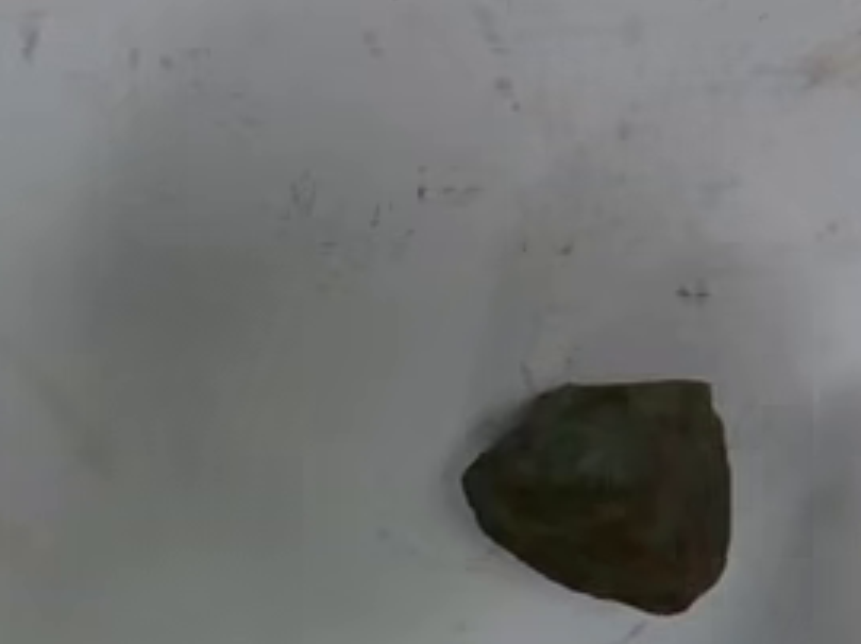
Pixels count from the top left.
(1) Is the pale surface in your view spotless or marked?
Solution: Marked with smudges and specks
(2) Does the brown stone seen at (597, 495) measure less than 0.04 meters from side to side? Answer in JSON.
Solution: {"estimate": true}
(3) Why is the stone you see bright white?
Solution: The stone isn't bright white; it is a dark brownish-green.
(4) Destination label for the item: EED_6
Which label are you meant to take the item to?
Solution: EED_6
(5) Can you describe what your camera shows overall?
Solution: A single dark, rough-edged piece that looks like a stone lies on a pale grey surface, toward the lower right. The surface has scattered smudges and small dark marks, and the lighting is dim.
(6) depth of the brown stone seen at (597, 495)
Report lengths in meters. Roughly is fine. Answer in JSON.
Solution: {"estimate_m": 0.11}
